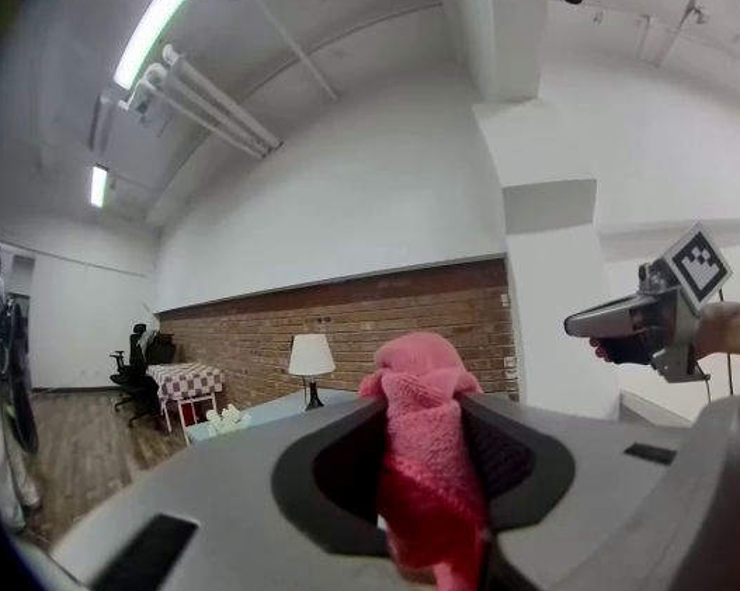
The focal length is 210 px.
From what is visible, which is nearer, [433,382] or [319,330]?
[433,382]

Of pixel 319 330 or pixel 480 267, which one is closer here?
pixel 480 267

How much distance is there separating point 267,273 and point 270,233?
295mm

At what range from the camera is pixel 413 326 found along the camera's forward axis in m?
1.071

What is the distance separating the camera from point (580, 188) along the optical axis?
48.6cm

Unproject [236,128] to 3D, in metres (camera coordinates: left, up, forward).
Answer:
(1.142, 1.324, 1.355)

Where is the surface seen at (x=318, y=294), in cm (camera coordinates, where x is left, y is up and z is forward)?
(33.8, 0.9, 138.3)

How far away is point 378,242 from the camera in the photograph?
106.4cm

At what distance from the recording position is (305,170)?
4.651 ft

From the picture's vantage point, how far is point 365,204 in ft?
3.702

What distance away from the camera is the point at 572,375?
55.1 centimetres

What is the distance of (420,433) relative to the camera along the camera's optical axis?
0.296ft

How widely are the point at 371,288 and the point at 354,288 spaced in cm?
11.1

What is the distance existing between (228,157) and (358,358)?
261.0 centimetres

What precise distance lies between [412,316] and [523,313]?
0.543 metres

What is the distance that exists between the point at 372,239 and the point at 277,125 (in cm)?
175.9

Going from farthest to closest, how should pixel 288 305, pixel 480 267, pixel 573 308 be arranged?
pixel 288 305 > pixel 480 267 > pixel 573 308

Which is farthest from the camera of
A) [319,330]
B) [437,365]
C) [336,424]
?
[319,330]

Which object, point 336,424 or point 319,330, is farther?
point 319,330

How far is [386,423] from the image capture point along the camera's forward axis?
0.099m

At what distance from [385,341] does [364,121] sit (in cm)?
147.3

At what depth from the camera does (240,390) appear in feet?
5.598

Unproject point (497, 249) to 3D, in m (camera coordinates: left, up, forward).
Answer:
(-0.546, 0.203, 0.795)
